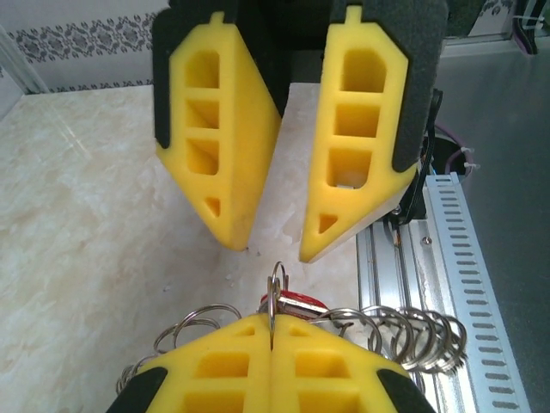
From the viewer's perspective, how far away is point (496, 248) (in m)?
0.359

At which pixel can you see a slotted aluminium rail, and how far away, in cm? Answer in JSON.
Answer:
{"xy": [455, 258], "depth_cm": 35.9}

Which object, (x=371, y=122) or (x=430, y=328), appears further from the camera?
(x=430, y=328)

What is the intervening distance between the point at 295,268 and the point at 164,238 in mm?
175

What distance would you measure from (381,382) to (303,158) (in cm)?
44.0

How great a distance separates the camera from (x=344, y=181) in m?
0.106

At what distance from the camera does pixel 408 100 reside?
3.11 inches

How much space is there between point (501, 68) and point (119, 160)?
0.641 meters

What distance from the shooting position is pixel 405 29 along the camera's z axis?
0.077 metres

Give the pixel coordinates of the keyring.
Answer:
[276,284]

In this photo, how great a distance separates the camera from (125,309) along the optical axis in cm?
38.3

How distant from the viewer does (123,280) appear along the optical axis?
1.336 feet

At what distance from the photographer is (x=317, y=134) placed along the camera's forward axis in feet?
0.283

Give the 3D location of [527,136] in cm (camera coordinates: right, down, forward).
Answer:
(34.5, -9.7, 44.6)

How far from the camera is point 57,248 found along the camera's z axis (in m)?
0.455

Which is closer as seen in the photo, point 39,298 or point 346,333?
point 346,333

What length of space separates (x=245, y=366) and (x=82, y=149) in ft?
2.037

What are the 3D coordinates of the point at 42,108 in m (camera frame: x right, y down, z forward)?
(-0.474, -0.210, 0.699)

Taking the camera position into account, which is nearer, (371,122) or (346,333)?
(371,122)
